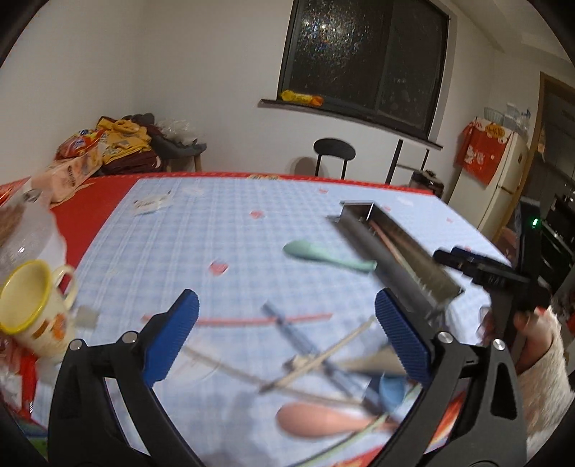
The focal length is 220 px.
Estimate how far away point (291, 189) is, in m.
0.557
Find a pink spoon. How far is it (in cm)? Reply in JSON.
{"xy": [316, 419], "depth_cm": 13.7}
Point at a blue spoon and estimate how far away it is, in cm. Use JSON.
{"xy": [392, 392], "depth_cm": 16.2}
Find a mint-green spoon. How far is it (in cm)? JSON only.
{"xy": [323, 253], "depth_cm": 34.2}
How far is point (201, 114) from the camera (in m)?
1.054
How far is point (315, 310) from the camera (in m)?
0.264
